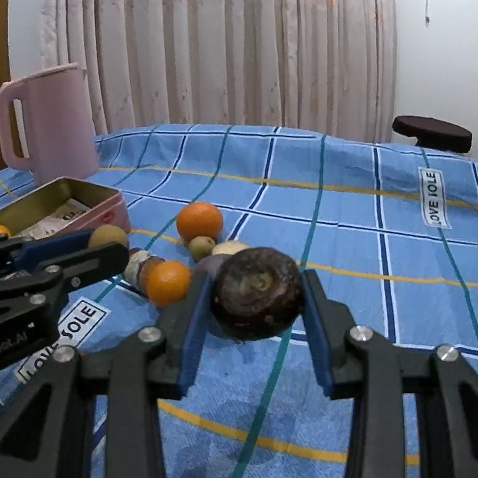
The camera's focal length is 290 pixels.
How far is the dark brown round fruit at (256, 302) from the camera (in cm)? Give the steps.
Physical span ≈ 3.7 cm
Opposite edges: (256, 247), (256, 339)
Span in pixels = 339 - 247 = 92 px
Distance = focal length × physical span / span in pixels = 290 × 3.7 / 92 = 11.7 cm
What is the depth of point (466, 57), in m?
1.66
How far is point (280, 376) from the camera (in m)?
0.16
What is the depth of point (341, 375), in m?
0.07
